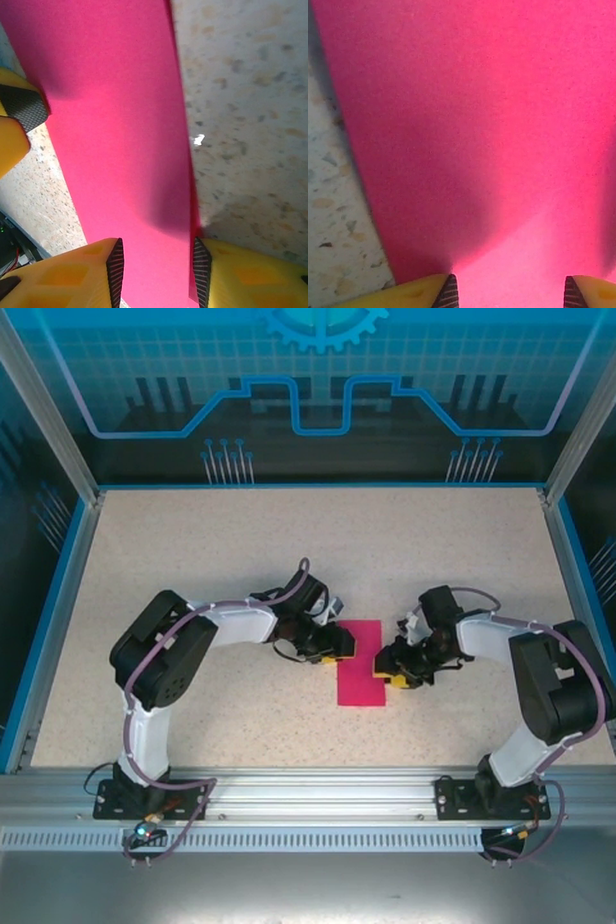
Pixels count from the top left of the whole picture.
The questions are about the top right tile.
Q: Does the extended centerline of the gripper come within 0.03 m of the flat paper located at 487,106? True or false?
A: false
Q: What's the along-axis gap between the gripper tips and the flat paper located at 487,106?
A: Still 0.014 m.
